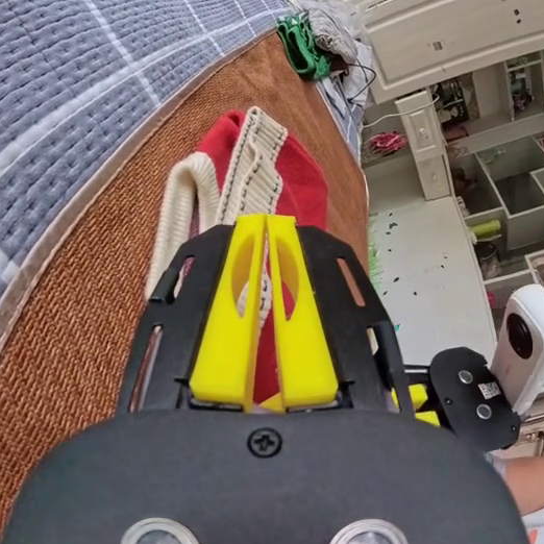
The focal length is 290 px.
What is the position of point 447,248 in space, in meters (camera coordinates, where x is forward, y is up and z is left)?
(2.751, 0.183, -1.837)

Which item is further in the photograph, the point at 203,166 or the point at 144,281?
the point at 203,166

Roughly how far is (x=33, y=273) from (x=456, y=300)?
2.965m

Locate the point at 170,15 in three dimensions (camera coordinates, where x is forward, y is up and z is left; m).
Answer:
(0.396, 0.480, 0.200)

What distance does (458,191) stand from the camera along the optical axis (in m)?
3.389

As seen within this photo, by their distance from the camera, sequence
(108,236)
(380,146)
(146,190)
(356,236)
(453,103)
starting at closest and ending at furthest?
(108,236), (146,190), (356,236), (380,146), (453,103)

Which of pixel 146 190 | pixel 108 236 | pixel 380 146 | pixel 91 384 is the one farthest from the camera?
pixel 380 146

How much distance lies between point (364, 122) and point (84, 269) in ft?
9.287

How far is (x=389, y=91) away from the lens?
7.045ft

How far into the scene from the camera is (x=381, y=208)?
3.452 meters

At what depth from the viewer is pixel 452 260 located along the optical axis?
2.661 metres

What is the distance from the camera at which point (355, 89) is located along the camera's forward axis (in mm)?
1771

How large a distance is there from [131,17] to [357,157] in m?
1.620

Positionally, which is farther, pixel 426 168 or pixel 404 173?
pixel 404 173

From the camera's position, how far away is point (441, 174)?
2.807 metres

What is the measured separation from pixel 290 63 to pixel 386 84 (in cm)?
170.9

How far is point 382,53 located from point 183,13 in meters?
2.210

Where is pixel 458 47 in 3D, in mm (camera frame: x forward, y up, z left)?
(1672, 1799, -1611)

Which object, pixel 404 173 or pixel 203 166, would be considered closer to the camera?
pixel 203 166

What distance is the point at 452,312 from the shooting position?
7.920 ft

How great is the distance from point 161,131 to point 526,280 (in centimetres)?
321.8

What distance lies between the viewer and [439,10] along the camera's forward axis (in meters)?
1.454

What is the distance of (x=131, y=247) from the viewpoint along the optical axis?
1.035ft
